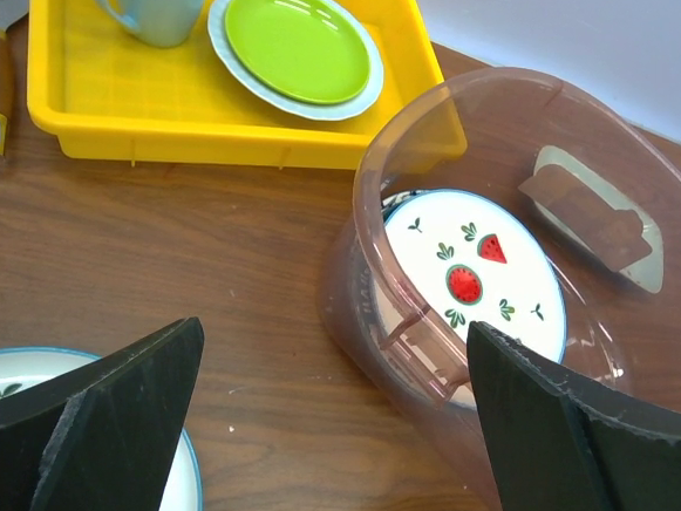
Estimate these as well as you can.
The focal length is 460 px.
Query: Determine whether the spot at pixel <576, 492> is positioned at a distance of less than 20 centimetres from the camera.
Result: Yep
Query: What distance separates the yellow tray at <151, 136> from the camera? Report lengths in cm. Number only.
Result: 34.0
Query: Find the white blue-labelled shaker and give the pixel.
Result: White blue-labelled shaker not found
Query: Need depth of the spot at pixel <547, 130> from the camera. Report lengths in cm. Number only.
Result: 42.7
